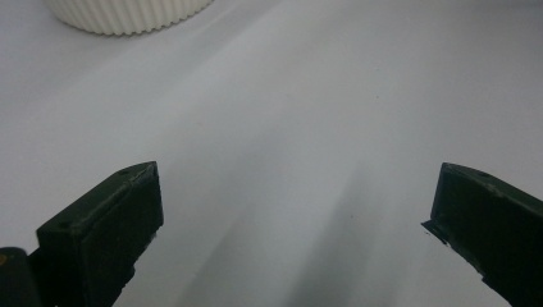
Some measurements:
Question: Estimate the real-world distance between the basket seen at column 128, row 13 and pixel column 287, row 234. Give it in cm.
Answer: My estimate is 18.1 cm.

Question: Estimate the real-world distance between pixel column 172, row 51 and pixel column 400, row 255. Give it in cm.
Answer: My estimate is 19.8 cm.

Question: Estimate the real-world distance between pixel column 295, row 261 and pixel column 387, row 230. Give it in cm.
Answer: My estimate is 5.0 cm.

